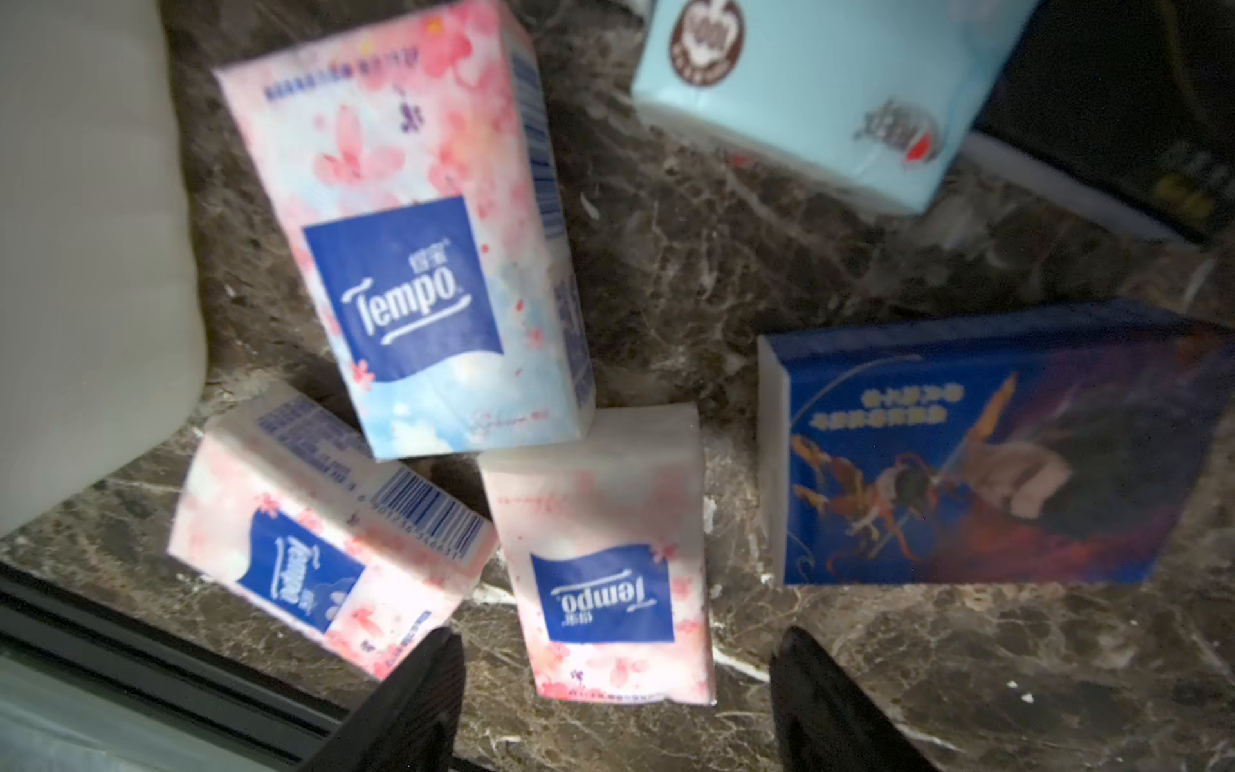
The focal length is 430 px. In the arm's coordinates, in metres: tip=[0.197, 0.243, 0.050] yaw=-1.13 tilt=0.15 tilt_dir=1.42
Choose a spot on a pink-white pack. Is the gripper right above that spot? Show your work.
Pink-white pack: pixel (601, 554)
Spot straight below the gripper: (620, 594)
Error right in the image ~ -0.005 m
Error up in the image ~ 0.011 m
Image right, in the arm's axes = (cos(yaw), sin(yaw)) = (cos(-1.13), sin(-1.13)) = (0.427, -0.904)
Image up, in the arm's axes = (-sin(yaw), cos(yaw)) = (0.904, 0.427)
Move = error right * image right + error up * image up = -0.005 * (0.427, -0.904) + 0.011 * (0.904, 0.427) = (0.008, 0.009) m
Goal = tip + move = (0.197, 0.243) + (0.008, 0.009) = (0.205, 0.252) m
Length of the move = sqrt(0.008**2 + 0.009**2) = 0.012 m
Lined up (within 0.02 m)? 0.012 < 0.02, so yes
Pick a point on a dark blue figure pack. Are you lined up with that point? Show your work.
Dark blue figure pack: pixel (988, 453)
Spot straight below the gripper: (620, 594)
Error right in the image ~ 0.070 m
Error up in the image ~ 0.042 m
Image right, in the arm's axes = (cos(yaw), sin(yaw)) = (cos(-1.13), sin(-1.13)) = (0.427, -0.904)
Image up, in the arm's axes = (-sin(yaw), cos(yaw)) = (0.904, 0.427)
Move = error right * image right + error up * image up = 0.070 * (0.427, -0.904) + 0.042 * (0.904, 0.427) = (0.068, -0.045) m
Goal = tip + move = (0.197, 0.243) + (0.068, -0.045) = (0.265, 0.198) m
Length of the move = sqrt(0.068**2 + (-0.045)**2) = 0.082 m
Lined up (within 0.02 m)? 0.082 >= 0.02, so no
